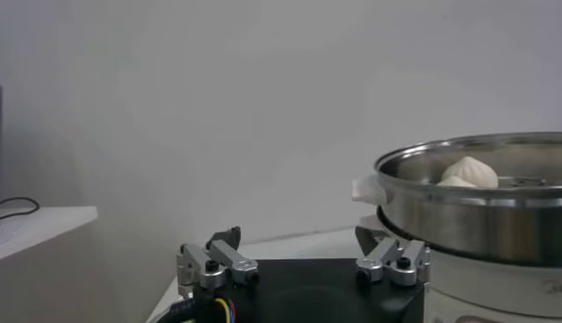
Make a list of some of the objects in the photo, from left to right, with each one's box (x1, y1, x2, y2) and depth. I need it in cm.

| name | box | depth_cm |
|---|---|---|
| metal steamer pot | [353, 133, 562, 267] | 25.1 |
| white electric cooker | [361, 215, 562, 323] | 29.9 |
| white steamed bun | [437, 176, 476, 188] | 36.7 |
| white steamed bun | [442, 156, 499, 188] | 42.6 |

